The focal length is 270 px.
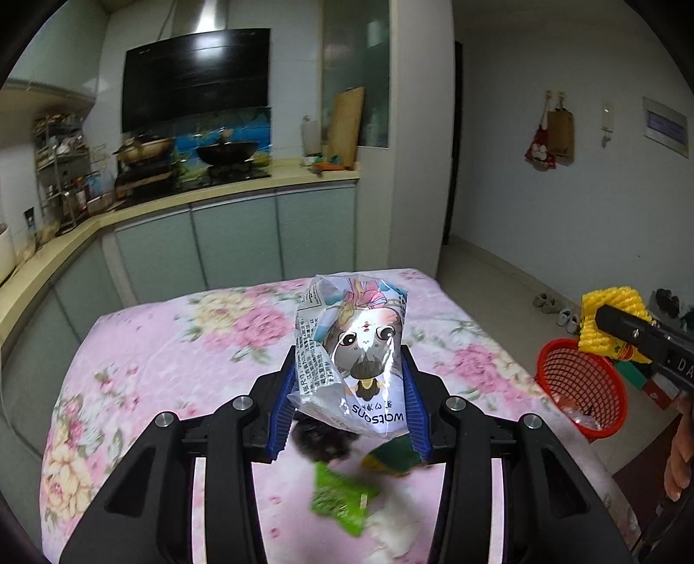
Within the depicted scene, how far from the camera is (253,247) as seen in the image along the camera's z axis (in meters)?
1.11

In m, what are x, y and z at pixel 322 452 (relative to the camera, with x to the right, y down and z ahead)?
(-0.020, 0.143, 0.202)

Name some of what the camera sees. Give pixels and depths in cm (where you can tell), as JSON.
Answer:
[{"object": "floral tablecloth", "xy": [173, 347], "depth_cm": 31.0}, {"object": "shiny snack bag", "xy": [351, 352], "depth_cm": 10.1}, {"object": "black bag", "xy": [320, 441], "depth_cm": 20.3}, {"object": "green-yellow sponge", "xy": [393, 456], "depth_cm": 19.2}, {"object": "white tissue", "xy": [395, 529]}, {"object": "green wrapper", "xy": [340, 499], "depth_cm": 16.2}]

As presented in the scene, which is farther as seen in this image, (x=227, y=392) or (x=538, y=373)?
(x=538, y=373)

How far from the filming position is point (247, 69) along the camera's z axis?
101.0 centimetres

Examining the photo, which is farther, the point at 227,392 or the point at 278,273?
the point at 278,273

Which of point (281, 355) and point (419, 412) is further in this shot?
point (281, 355)

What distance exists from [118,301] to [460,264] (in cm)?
236.2

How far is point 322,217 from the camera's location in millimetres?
1198

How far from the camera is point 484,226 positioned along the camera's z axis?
2.13 m

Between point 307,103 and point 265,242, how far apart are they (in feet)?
3.19

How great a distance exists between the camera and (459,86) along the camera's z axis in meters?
1.71

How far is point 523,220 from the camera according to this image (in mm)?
1751

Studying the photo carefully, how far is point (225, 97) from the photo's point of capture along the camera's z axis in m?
1.06

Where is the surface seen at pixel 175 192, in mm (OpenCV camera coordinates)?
(-712, -396, 896)

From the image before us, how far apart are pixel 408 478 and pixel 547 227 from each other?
2100 mm

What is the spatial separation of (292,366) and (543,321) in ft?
6.24

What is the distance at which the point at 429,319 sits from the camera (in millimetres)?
388
